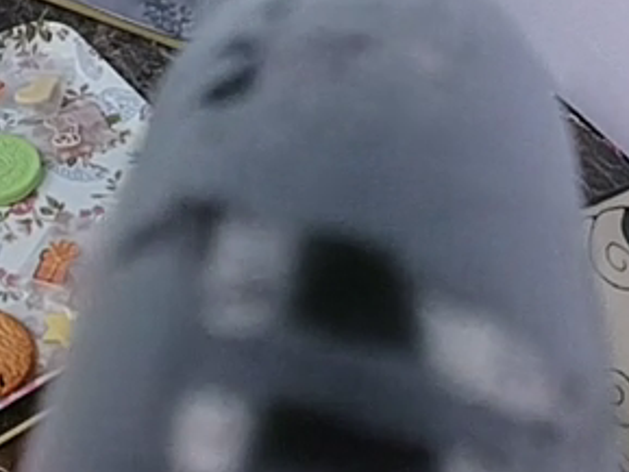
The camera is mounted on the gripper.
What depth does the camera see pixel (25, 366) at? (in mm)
299

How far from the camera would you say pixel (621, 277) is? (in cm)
42.2

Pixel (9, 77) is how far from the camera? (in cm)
40.5

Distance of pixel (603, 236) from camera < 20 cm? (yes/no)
no

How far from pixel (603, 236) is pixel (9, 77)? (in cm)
37.0

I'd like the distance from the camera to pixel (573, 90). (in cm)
56.4

